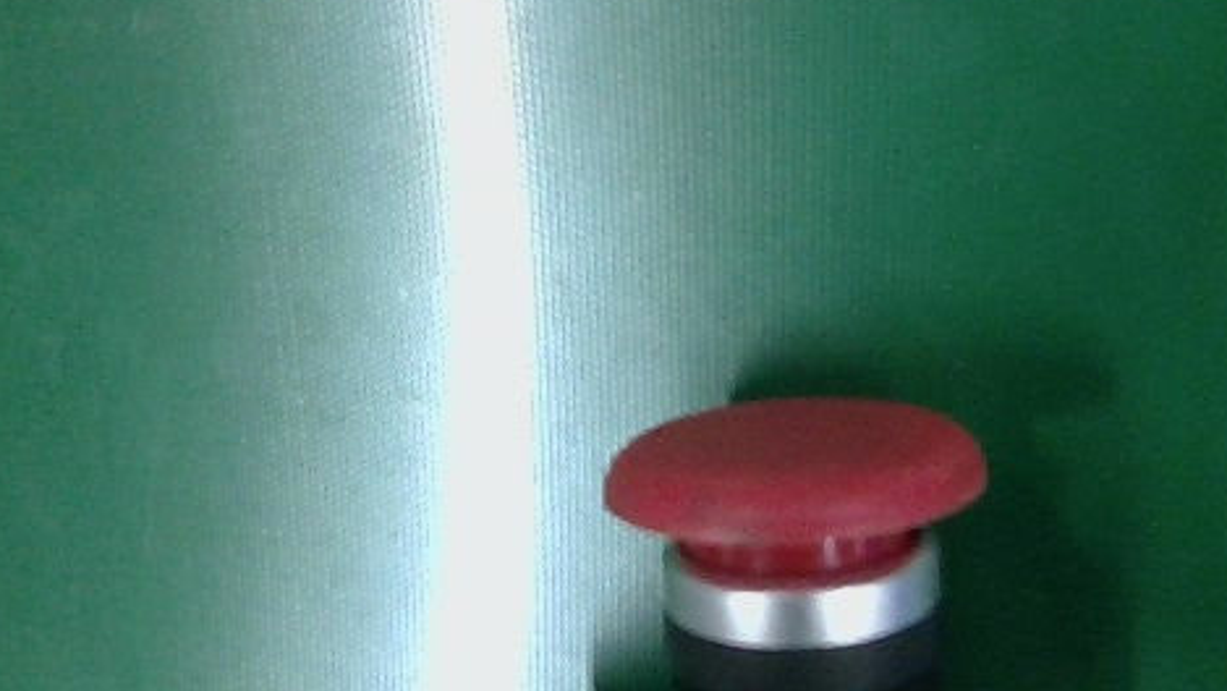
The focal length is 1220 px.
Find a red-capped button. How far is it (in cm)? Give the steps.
Position in the image: (801, 490)
Endpoints: (605, 490), (982, 490)
Size in pixels = 982 - 605 = 377 px
Real size ≈ 3.9 cm
Distance from the camera = focal length * real size / size in pixels = 1220 * 3.9 / 377 = 12.6 cm
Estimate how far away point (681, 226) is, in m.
0.145
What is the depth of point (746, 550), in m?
0.123
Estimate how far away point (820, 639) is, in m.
0.121
